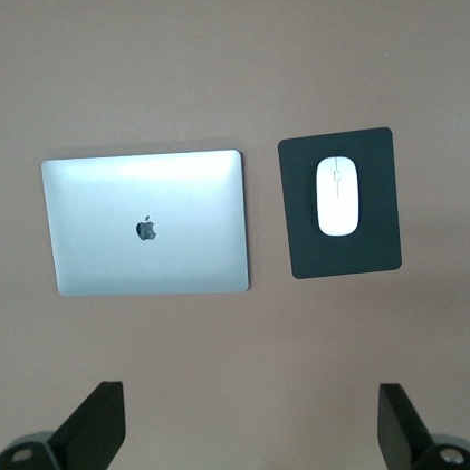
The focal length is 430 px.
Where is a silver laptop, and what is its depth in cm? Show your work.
Pixel: (152, 223)
Opposite edges: (50, 231), (244, 220)
Span in pixels = √((244 − 50)² + (231 − 220)²) = 194 px
Real span ≈ 30.5 cm
Depth = focal length × real span ÷ span in pixels = 430 × 30.5 ÷ 194 = 67.6 cm
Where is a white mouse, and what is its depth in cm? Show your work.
Pixel: (337, 184)
Opposite edges: (335, 156), (339, 235)
Span in pixels = √((339 − 335)² + (235 − 156)²) = 79 px
Real span ≈ 11.2 cm
Depth = focal length × real span ÷ span in pixels = 430 × 11.2 ÷ 79 = 61.0 cm
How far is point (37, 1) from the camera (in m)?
0.62
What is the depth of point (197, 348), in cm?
69.2
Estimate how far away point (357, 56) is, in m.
0.60
